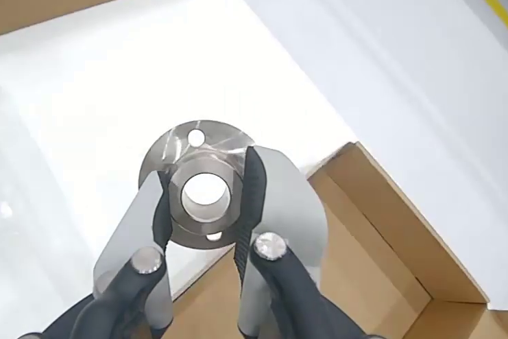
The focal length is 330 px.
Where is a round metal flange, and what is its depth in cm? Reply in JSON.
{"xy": [192, 150], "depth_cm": 12.4}
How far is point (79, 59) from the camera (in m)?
0.36
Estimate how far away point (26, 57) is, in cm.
34.8
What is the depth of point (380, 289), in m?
0.34
